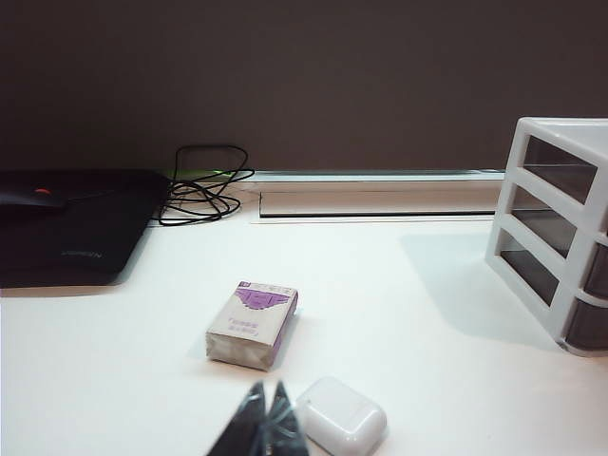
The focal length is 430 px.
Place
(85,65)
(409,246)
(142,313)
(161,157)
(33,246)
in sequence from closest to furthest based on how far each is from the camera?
(142,313), (33,246), (409,246), (85,65), (161,157)

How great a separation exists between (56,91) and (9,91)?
0.218 ft

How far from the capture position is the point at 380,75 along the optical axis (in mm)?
628

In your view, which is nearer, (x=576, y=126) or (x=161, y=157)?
(x=576, y=126)

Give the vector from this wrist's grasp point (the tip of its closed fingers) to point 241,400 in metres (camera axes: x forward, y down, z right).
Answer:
(0.213, 0.084, -0.041)

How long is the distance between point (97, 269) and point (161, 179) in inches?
10.10

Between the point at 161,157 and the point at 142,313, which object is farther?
the point at 161,157

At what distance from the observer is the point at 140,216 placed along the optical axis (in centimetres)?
53.2

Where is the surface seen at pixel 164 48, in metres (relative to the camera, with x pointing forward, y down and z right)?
(0.597, -0.248, -0.203)

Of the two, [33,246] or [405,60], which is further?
[405,60]

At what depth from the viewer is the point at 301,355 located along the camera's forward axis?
0.348 m

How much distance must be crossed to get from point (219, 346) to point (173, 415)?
59 mm

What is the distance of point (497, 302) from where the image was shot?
0.423m

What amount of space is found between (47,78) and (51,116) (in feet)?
0.179

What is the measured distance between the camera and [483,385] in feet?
1.071

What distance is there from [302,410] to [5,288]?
0.331 metres

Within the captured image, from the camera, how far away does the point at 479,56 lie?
0.622 metres

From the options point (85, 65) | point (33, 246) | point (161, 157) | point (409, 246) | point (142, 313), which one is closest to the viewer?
point (142, 313)

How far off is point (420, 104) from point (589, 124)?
27.5cm

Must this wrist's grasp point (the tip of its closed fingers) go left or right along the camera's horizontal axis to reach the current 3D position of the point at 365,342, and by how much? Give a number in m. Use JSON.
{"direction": "right", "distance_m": 0.054}

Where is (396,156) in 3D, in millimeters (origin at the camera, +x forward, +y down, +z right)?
(693, -117, 136)

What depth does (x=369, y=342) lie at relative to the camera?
36.4 cm

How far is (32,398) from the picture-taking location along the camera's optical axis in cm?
30.3

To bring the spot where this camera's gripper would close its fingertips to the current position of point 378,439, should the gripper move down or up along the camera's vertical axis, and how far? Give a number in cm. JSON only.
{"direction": "down", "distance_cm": 9.8}

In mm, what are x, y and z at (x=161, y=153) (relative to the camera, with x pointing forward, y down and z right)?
(670, -118, -234)

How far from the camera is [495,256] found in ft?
1.531

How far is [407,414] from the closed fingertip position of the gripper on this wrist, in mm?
236
